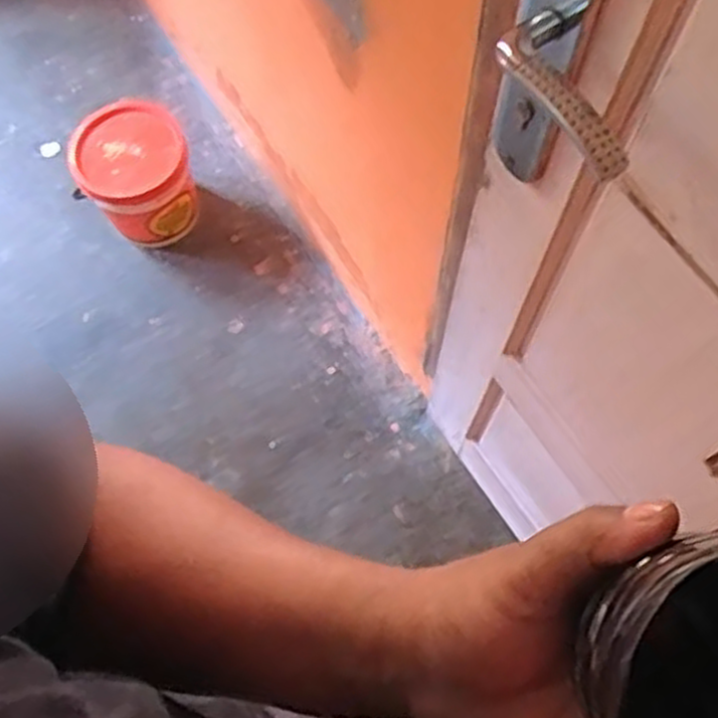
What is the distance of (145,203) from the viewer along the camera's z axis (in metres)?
1.358

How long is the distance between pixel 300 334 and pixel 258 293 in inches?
4.40

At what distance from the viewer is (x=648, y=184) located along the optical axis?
20.31 inches

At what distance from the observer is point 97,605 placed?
1.084 ft

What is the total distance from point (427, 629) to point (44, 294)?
133.3 cm

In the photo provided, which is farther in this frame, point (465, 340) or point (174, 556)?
point (465, 340)

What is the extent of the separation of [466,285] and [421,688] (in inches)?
25.58

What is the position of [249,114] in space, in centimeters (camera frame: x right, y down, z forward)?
(-19.5, -43.9, 143.3)

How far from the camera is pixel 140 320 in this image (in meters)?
1.439

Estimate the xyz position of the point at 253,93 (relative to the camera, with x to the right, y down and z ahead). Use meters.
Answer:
(-0.182, -0.461, 1.384)

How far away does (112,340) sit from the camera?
1.429m

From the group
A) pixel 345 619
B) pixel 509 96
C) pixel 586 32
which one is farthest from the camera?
pixel 509 96

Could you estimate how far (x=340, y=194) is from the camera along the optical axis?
1332 mm

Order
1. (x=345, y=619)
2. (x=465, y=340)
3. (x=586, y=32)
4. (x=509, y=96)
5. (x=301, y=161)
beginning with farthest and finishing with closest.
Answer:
(x=301, y=161) > (x=465, y=340) > (x=509, y=96) > (x=586, y=32) > (x=345, y=619)

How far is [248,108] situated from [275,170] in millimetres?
117

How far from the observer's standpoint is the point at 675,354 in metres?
0.609

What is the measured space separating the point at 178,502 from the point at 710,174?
35.8 centimetres

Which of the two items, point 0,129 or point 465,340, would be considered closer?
point 465,340

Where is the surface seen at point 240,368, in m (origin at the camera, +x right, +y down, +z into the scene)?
(-0.208, 0.017, 1.415)

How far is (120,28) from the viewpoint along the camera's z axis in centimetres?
167.3

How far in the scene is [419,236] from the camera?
1247 millimetres

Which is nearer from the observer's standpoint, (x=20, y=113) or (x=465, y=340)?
(x=465, y=340)

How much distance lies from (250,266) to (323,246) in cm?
14.6
